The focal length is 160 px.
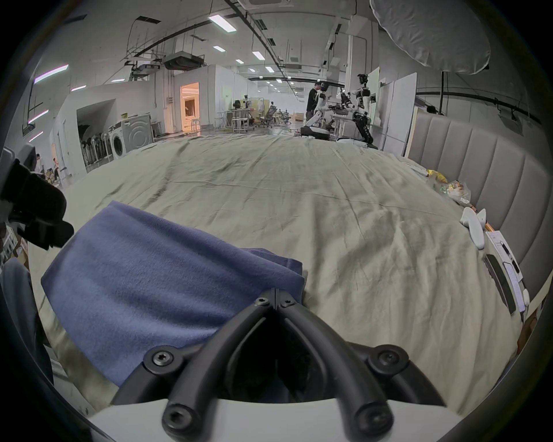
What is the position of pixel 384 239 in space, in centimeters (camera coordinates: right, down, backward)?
(15.0, 2.5, -19.4)

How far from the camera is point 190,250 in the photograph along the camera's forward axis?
0.137 metres

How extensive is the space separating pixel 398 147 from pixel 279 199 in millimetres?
2969

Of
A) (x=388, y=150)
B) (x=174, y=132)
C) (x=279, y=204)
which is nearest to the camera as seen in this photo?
(x=279, y=204)

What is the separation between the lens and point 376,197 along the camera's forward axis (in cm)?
29.3

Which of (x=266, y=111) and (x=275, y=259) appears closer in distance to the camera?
(x=275, y=259)

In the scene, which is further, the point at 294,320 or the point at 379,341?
the point at 379,341

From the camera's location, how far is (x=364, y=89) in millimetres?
1700

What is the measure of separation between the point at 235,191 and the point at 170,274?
0.602 feet

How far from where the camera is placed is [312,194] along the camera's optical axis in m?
0.278

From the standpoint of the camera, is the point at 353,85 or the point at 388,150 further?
the point at 353,85

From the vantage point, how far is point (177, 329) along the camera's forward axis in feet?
0.305

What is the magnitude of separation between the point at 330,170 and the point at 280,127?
620.3 centimetres

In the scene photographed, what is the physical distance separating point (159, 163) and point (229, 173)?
323 millimetres

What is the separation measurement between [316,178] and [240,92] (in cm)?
764.7

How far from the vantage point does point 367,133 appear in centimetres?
218.4

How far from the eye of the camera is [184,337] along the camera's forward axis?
0.088 meters

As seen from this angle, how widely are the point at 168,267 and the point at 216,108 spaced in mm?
7501

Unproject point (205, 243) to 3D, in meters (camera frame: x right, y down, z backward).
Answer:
(-0.065, 0.020, -0.138)

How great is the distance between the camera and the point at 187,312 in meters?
0.103

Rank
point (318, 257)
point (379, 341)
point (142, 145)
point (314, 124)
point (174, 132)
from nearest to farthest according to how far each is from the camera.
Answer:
point (379, 341)
point (318, 257)
point (142, 145)
point (314, 124)
point (174, 132)

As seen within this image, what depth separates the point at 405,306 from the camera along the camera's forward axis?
0.114 meters

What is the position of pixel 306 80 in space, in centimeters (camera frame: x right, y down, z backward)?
(119.5, -569.8, -495.9)
